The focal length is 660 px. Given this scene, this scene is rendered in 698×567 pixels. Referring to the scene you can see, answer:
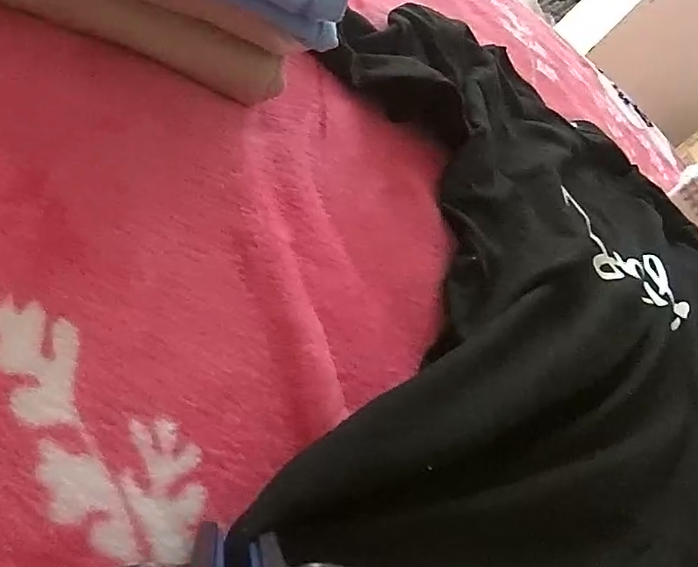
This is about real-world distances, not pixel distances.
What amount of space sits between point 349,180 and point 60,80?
5.12 inches

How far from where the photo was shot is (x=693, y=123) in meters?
1.779

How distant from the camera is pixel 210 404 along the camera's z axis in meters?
0.180

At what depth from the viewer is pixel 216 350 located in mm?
192

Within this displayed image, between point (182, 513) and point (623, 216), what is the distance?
18.44 inches

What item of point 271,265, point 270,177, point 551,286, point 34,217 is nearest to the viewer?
point 34,217

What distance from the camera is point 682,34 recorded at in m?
1.643

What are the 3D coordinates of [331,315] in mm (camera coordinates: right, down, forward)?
(-6, 11, 232)

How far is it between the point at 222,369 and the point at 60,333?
4.9cm

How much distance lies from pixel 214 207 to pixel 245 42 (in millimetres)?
76

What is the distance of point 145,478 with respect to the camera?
15.5cm

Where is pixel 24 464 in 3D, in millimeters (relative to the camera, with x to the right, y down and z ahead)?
(-76, 42, 137)

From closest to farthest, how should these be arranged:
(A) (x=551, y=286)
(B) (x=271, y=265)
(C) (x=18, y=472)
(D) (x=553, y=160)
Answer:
1. (C) (x=18, y=472)
2. (B) (x=271, y=265)
3. (A) (x=551, y=286)
4. (D) (x=553, y=160)

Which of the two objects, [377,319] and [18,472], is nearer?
[18,472]

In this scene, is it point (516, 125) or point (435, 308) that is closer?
point (435, 308)

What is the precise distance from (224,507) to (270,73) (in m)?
0.178

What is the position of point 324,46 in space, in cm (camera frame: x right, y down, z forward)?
(-0.7, -9.1, 24.2)

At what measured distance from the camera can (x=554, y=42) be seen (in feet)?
2.666

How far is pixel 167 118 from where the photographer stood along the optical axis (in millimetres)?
241

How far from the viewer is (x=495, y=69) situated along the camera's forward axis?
47.9cm

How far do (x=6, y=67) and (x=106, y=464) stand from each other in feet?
0.500

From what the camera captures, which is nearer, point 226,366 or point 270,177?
point 226,366

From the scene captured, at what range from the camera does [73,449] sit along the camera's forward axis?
0.482 ft
